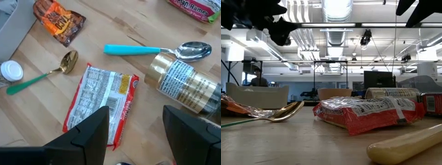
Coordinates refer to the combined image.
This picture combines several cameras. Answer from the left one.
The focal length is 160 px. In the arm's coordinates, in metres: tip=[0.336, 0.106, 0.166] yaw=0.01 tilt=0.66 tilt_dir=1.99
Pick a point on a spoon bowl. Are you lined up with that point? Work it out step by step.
Spoon bowl: pixel (194, 50)
Where the gripper would land, going straight down: (161, 121)
Offset right in the picture: about 0.062 m
Offset up in the picture: about 0.116 m
Picture right, in the arm's axes = (cos(yaw), sin(yaw)) = (cos(0.01), sin(0.01)) = (1.000, 0.010)
Picture up, in the arm's axes = (-sin(yaw), cos(yaw)) = (-0.010, 1.000)
Move = offset right * picture right + offset up * picture up = 0.062 * (1.000, 0.010) + 0.116 * (-0.010, 1.000) = (0.061, 0.117) m
New position = tip + move = (0.336, 0.106) + (0.061, 0.117) = (0.397, 0.223) m
Distance to move = sqrt(0.061^2 + 0.117^2) = 0.132 m
Lined up (within 0.02 m)? 0.132 >= 0.02, so no
